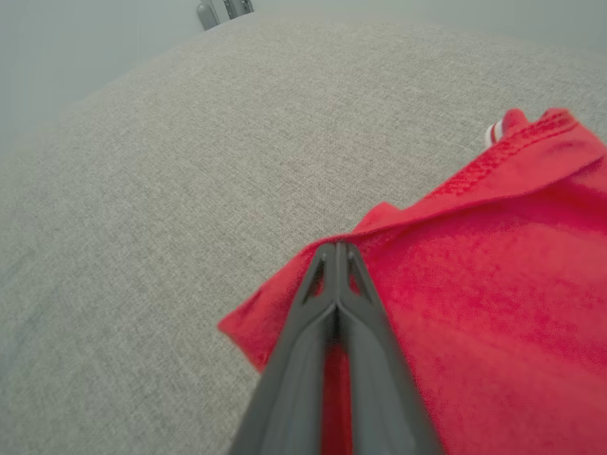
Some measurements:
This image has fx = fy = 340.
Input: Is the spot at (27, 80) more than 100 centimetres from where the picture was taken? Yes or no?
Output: No.
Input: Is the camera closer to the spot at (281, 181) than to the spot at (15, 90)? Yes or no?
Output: Yes.
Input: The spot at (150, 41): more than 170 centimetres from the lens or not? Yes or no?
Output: No.
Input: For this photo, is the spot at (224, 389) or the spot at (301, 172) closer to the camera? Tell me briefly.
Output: The spot at (224, 389), it seems.
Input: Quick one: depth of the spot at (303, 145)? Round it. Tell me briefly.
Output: Roughly 21 centimetres.
